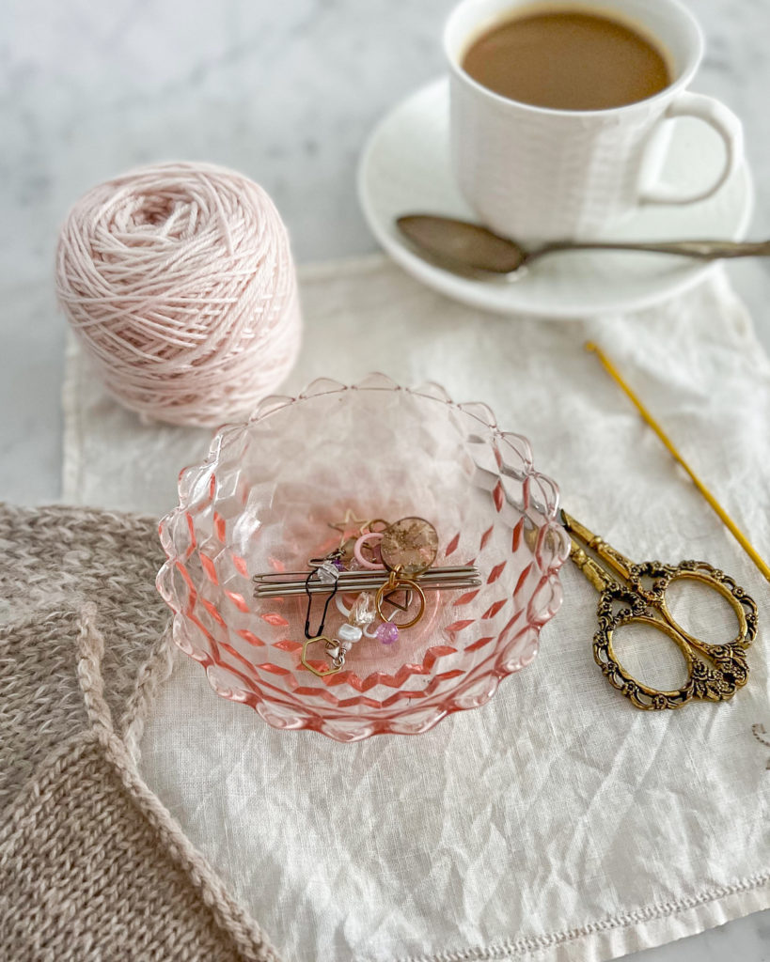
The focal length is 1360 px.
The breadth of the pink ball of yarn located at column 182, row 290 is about 8.9 centimeters.
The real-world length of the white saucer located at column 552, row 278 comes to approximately 14.9 centimeters.
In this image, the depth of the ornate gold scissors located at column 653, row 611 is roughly 45.1 centimeters.
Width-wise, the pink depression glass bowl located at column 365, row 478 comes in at 13.5 centimeters.
